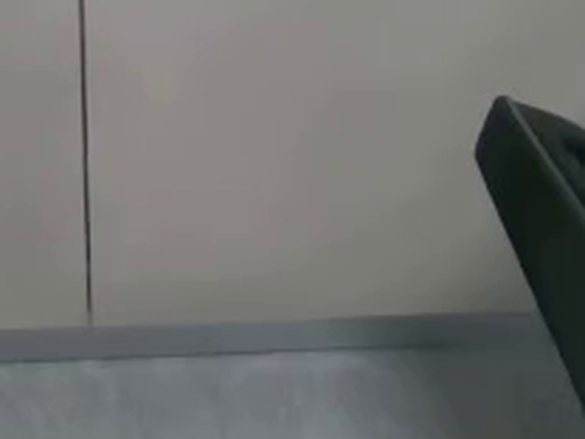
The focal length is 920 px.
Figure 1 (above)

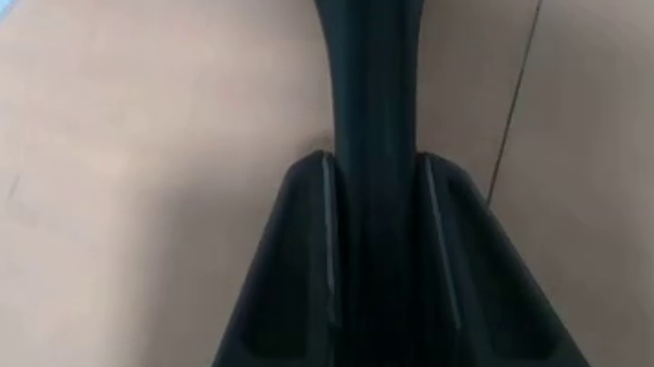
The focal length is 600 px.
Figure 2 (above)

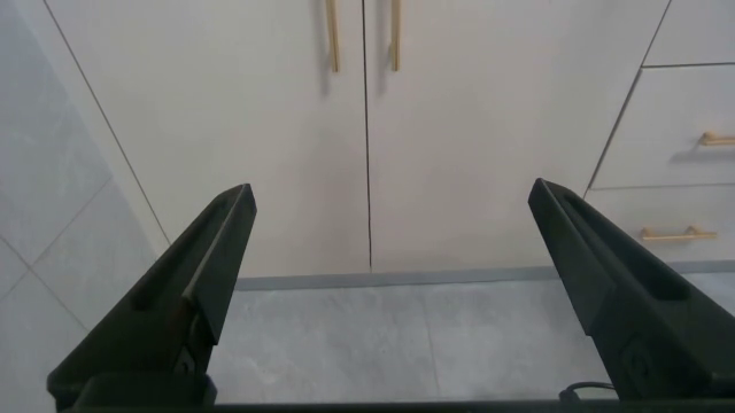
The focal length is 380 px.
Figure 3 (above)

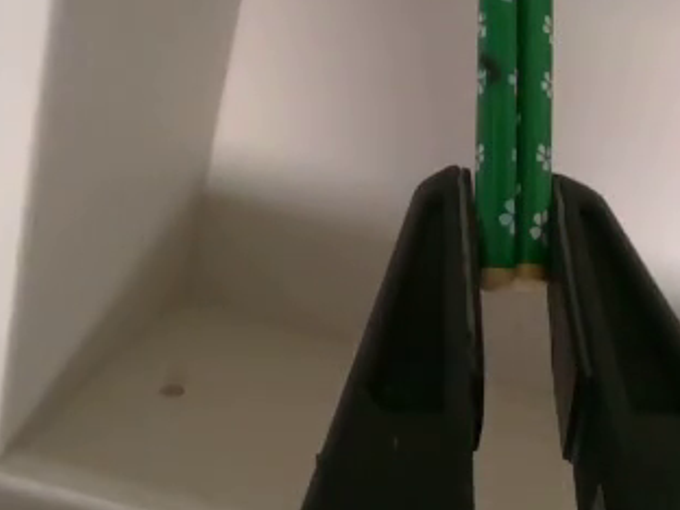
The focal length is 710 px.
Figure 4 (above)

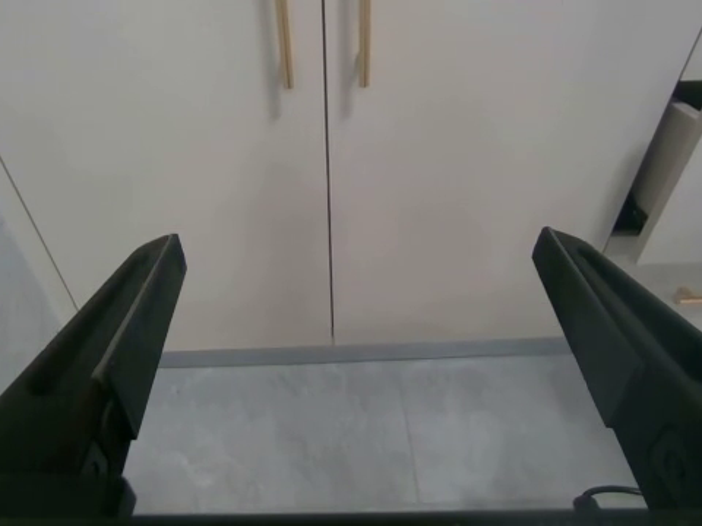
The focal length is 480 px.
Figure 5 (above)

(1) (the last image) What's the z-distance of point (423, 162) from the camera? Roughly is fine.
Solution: 61 cm or so.
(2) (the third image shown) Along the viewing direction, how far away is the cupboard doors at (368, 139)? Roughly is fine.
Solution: Its depth is about 61 cm.
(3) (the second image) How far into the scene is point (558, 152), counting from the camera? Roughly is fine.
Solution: I'd estimate 15 cm.
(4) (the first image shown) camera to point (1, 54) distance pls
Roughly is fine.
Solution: Close to 61 cm.
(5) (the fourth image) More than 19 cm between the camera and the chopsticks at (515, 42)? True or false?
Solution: false
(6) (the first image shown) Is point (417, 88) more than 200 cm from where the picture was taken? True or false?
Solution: false
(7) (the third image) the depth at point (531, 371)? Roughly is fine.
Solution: Its depth is about 75 cm.
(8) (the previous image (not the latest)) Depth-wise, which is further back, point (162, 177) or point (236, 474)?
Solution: My answer is point (162, 177).
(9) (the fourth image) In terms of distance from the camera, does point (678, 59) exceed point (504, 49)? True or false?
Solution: true
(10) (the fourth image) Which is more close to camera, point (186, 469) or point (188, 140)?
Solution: point (186, 469)
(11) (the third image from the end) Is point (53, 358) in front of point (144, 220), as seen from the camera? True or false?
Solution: true
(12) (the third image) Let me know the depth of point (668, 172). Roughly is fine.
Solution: About 66 cm from the camera.
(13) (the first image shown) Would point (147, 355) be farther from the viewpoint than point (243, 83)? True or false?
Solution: true
